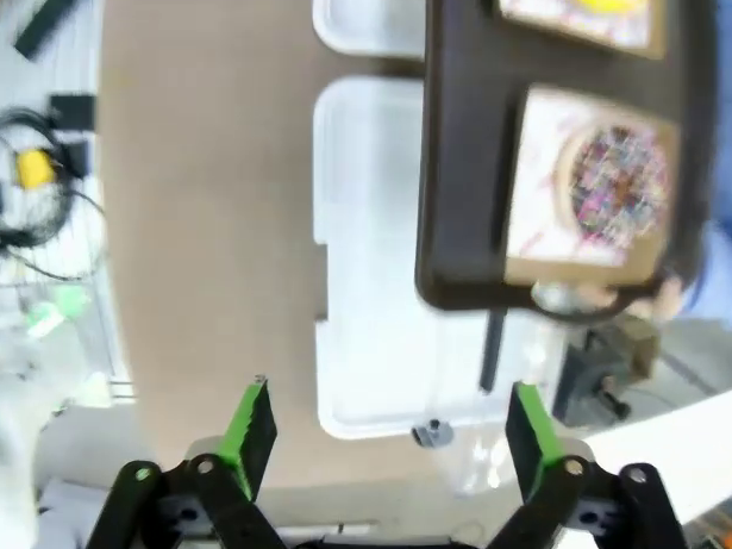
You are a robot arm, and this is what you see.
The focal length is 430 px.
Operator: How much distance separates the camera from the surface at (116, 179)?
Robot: approx. 43.4 cm
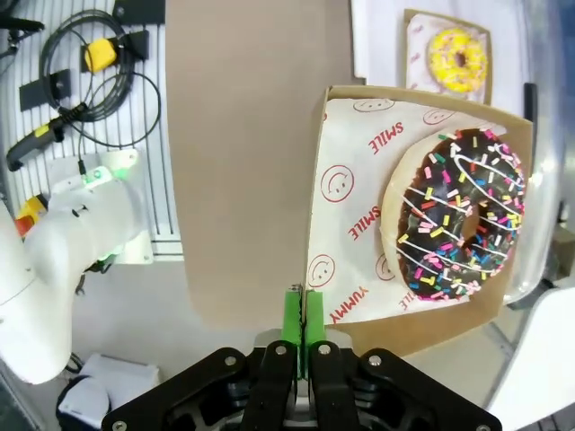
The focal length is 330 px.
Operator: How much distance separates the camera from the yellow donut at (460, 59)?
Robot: approx. 36.2 cm
